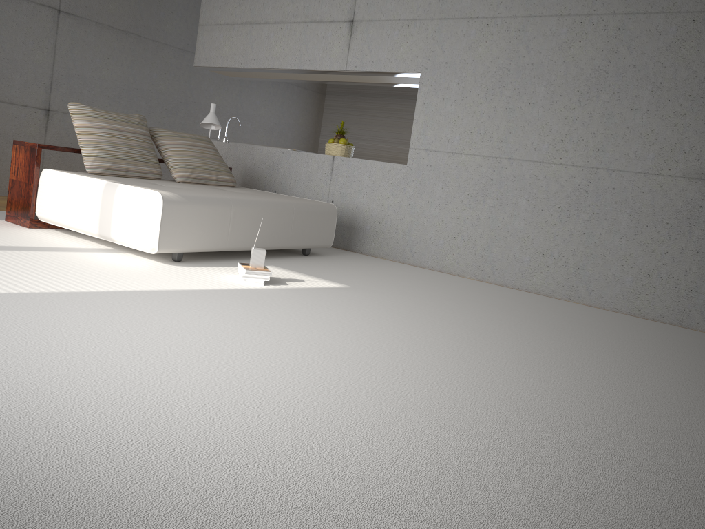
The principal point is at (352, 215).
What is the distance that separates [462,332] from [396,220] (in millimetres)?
2820

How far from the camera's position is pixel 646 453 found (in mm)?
2165

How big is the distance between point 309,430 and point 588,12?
15.5 ft

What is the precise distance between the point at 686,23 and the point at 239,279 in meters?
4.06

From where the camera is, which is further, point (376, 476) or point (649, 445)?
point (649, 445)

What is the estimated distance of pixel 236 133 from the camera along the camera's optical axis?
1019 cm

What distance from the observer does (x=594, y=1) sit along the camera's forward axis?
5.30 meters

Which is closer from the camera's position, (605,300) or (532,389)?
(532,389)

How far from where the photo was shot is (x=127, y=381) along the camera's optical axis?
2147 mm

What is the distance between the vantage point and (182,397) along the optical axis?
2077mm

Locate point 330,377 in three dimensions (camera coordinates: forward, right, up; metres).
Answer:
(2.49, -0.09, -0.66)

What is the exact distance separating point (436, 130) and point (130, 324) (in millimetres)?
4024

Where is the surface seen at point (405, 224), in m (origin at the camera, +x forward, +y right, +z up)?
(6.29, 0.54, -0.09)

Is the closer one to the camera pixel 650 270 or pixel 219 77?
pixel 650 270

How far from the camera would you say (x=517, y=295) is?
525 centimetres

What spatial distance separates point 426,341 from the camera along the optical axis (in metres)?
3.27

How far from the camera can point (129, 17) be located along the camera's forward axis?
8234 millimetres

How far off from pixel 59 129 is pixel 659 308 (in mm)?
7015

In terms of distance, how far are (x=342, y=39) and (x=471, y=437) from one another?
546 centimetres

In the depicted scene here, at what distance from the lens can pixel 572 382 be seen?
2.90 m

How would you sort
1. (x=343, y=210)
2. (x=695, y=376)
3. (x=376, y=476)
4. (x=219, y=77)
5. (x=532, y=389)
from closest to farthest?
(x=376, y=476), (x=532, y=389), (x=695, y=376), (x=343, y=210), (x=219, y=77)

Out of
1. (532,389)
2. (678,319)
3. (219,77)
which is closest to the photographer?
(532,389)

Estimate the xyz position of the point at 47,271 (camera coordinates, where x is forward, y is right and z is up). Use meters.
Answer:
(3.65, -1.83, -0.34)
